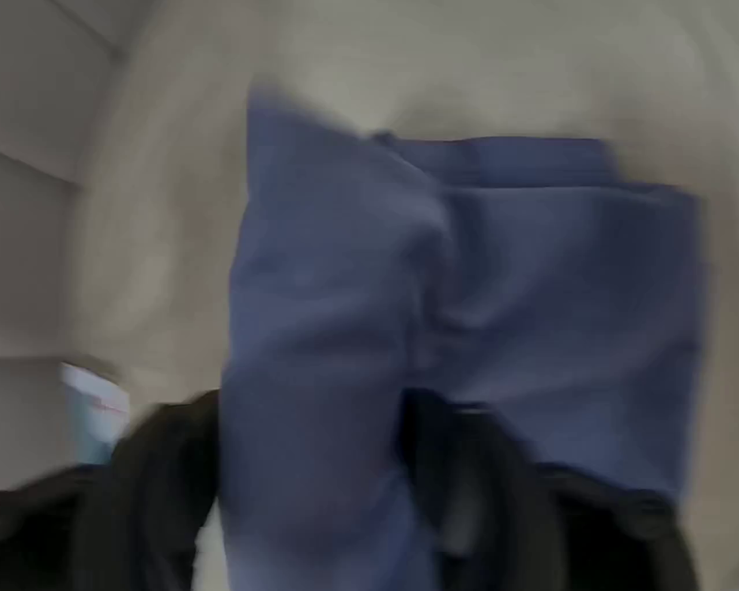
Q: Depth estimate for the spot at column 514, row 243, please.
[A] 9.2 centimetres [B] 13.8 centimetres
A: B
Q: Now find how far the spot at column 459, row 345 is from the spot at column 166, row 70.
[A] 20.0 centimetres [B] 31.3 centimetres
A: B
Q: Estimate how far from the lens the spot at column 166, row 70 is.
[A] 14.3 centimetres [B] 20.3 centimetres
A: B
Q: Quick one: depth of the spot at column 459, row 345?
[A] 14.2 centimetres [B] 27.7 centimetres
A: A
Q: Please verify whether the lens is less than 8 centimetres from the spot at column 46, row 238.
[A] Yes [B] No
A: B
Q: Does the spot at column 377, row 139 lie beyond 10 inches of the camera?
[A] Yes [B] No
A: B
